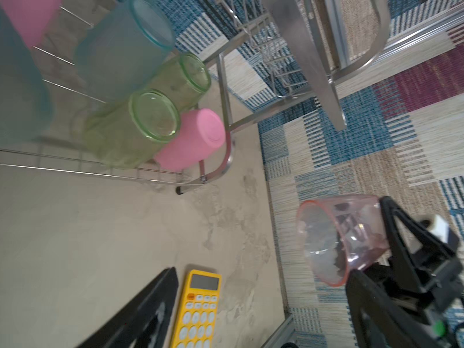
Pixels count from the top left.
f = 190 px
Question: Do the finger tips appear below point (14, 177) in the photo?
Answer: Yes

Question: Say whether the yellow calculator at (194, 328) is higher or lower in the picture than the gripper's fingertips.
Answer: Lower

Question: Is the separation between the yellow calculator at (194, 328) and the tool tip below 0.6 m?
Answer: Yes

